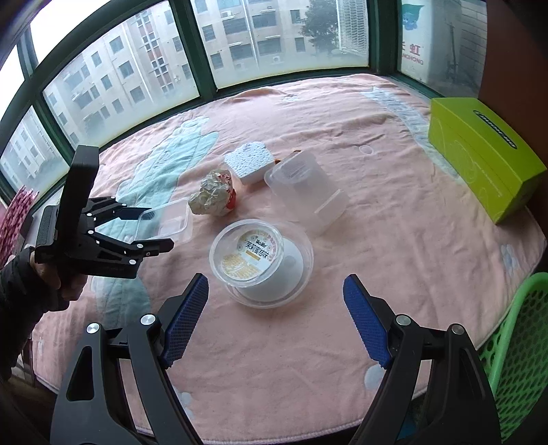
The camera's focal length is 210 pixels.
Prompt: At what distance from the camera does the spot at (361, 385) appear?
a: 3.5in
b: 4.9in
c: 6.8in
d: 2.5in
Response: b

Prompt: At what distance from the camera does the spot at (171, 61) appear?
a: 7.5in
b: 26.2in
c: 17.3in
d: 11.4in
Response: c

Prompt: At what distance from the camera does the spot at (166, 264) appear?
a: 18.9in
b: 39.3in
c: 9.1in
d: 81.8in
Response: c

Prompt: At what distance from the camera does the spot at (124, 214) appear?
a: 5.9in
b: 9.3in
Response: b

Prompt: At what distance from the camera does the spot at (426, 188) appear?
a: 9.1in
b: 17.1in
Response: a

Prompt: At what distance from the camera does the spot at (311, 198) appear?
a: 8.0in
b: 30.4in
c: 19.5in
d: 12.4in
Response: a

